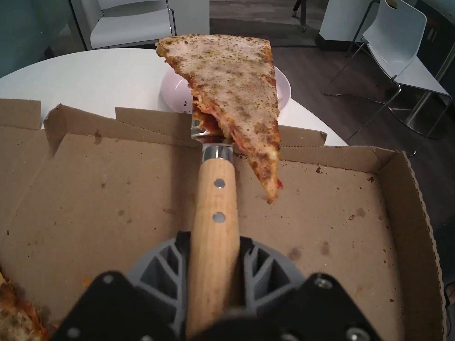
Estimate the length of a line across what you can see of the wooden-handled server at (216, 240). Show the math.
Real size ≈ 2.5 cm
Endpoints: (190, 240), (239, 241)
Size in the image = sqrt((239 - 190)^2 + (241 - 240)^2) = 49 px
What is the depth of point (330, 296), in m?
0.07
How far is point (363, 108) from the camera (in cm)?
150.1
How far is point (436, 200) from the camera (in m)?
1.10
